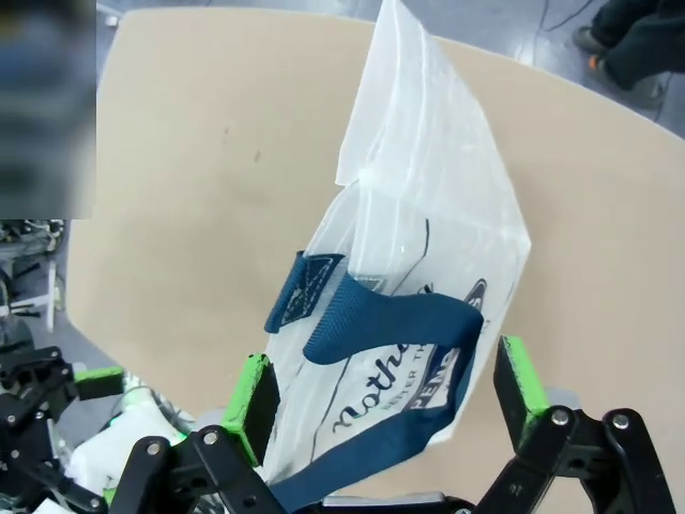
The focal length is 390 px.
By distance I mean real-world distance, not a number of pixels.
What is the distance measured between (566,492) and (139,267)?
27.48 inches

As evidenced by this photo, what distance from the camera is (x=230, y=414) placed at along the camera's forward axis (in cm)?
10.8

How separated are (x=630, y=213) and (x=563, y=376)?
183 mm

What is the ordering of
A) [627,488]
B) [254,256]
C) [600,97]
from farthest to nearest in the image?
1. [254,256]
2. [600,97]
3. [627,488]

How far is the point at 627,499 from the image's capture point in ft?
0.199

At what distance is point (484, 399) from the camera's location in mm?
393

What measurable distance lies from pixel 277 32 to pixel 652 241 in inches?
20.81

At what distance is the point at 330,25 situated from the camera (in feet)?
1.440

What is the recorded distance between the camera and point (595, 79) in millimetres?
968

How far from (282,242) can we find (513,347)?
38.8 centimetres

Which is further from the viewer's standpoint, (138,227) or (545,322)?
(138,227)

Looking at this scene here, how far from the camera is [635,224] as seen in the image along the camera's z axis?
31.3 cm

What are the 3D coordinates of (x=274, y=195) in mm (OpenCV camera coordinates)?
(-80, -94, 489)

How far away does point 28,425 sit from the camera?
6.89 inches

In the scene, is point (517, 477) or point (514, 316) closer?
point (517, 477)

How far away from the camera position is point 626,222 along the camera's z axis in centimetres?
31.7

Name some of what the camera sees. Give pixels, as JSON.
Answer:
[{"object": "bag", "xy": [428, 246]}]

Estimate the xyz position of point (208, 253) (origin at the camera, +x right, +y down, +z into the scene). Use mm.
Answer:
(-183, -22, 536)
